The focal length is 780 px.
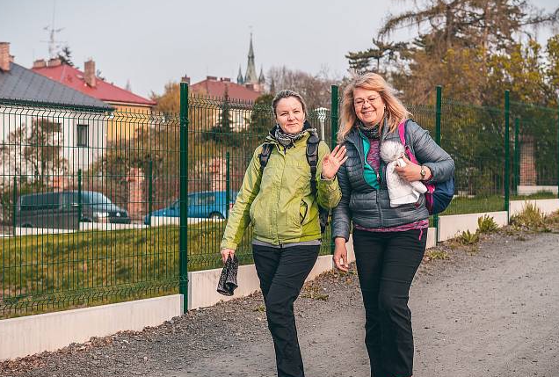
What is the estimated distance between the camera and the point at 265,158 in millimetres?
5536

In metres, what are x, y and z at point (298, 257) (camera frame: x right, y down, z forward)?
(0.13, 0.47, 5.30)

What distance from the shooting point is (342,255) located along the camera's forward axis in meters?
5.38

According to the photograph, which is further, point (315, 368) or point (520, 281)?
point (520, 281)

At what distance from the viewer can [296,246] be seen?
5305mm

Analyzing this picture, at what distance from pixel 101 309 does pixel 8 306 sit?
977 millimetres

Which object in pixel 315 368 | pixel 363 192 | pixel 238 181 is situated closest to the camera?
pixel 363 192

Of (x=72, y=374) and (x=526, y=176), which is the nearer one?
(x=72, y=374)

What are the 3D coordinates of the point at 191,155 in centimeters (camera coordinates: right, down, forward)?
(-100, -38, 881)

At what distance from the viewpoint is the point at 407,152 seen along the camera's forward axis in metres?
5.28

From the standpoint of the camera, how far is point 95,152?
7.77 m

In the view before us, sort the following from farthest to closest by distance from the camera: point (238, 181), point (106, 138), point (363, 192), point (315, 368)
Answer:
point (238, 181) > point (106, 138) > point (315, 368) > point (363, 192)

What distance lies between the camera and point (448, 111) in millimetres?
12796

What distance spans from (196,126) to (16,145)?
85.8 inches

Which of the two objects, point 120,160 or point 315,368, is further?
point 120,160

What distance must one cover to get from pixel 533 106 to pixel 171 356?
10.8 meters

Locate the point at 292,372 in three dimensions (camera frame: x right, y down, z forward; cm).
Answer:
(9, 126, 531)

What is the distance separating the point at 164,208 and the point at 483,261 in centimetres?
529

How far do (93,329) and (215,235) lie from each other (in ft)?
6.73

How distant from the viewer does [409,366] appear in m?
5.16

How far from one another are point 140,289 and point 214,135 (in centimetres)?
198

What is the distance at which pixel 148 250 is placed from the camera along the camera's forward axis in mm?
8490

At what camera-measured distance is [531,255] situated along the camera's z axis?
11.8 meters
